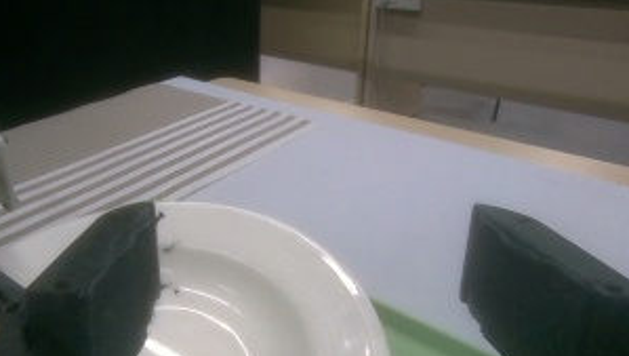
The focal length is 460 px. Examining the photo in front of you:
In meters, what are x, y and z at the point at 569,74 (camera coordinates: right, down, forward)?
(0.774, -0.314, 1.494)

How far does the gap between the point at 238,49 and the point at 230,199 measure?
1.963 feet

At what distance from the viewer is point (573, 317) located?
0.240ft

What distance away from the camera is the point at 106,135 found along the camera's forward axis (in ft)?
1.705

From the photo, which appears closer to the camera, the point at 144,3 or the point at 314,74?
the point at 144,3

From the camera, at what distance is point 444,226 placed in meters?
0.371

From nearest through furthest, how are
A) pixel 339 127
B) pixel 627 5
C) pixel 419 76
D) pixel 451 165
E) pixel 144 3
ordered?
pixel 451 165
pixel 339 127
pixel 144 3
pixel 627 5
pixel 419 76

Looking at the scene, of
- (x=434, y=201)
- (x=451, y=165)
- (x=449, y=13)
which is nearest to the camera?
(x=434, y=201)

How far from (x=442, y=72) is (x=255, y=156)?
1336 millimetres

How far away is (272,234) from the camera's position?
244 millimetres

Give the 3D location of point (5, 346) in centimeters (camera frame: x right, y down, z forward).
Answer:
(-3.9, 2.1, 5.3)

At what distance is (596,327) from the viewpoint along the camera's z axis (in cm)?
7.0

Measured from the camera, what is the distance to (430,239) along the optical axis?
356mm

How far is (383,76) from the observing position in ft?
5.826

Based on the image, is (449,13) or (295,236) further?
(449,13)

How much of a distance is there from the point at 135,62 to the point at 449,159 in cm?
51.0

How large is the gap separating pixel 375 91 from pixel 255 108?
127.4cm

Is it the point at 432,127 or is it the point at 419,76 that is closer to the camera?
the point at 432,127

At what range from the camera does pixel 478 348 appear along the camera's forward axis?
246 millimetres

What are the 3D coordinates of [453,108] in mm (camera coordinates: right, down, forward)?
(573, -288, 1989)

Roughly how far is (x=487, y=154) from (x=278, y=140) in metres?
0.218

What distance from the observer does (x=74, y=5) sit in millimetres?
608

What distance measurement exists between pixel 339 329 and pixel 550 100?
1.564 meters
